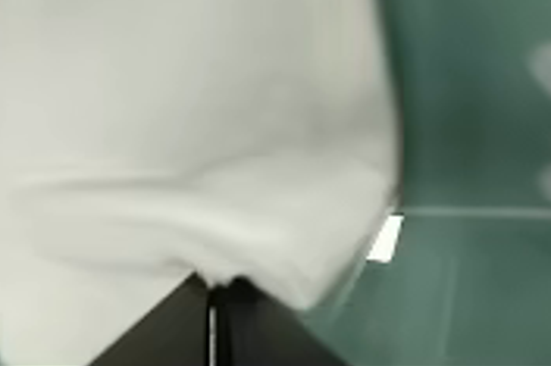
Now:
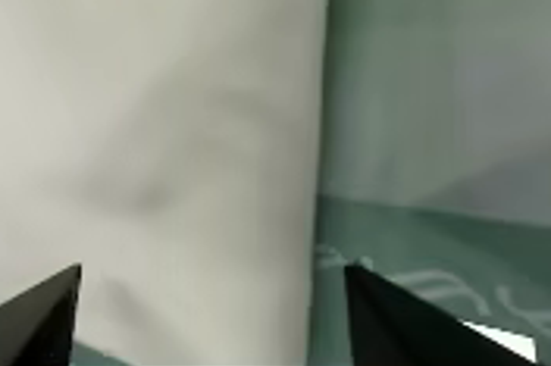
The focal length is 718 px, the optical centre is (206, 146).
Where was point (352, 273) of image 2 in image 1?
on the gripper
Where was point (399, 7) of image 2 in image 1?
out of view
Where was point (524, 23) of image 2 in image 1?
out of view
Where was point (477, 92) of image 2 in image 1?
out of view
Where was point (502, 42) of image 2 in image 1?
out of view
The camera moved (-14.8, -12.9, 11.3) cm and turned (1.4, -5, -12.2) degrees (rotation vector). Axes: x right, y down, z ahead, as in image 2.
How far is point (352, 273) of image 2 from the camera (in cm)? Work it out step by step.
In image 1: it moves with the camera, so can't triangulate
Depth by eye ~ 18.0 cm
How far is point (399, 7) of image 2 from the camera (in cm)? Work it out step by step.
In image 1: out of view, so can't triangulate
Depth by eye ~ 14.1 cm
